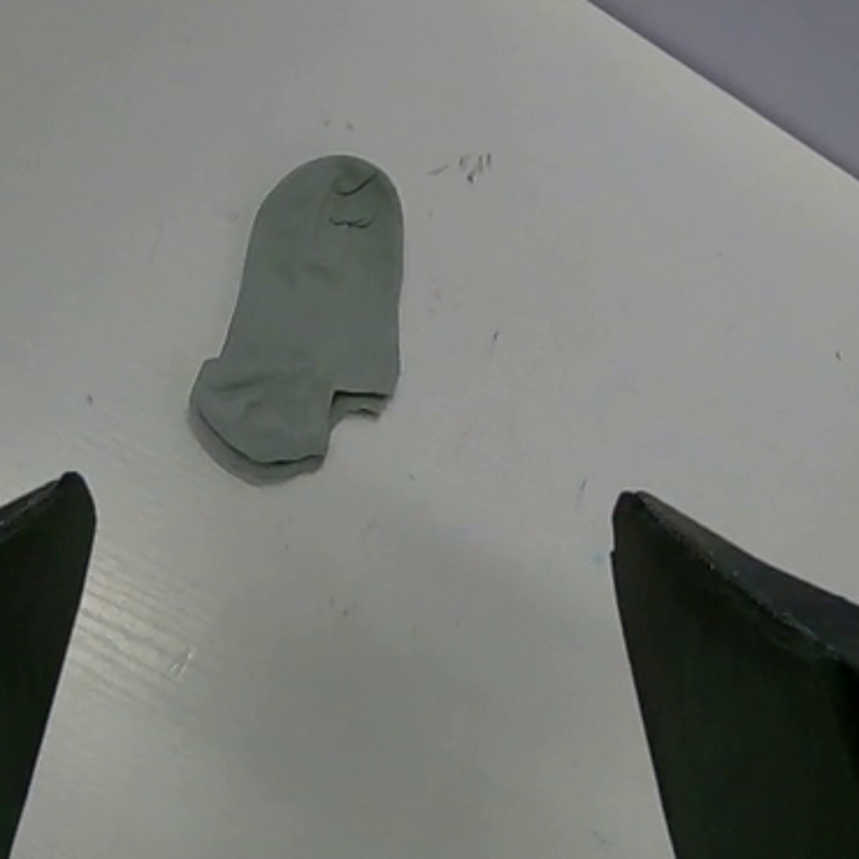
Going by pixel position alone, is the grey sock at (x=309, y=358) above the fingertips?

Yes

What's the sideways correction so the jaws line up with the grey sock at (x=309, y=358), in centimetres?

Left by 3.1 centimetres

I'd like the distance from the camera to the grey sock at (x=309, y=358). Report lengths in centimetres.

Around 41.0 centimetres

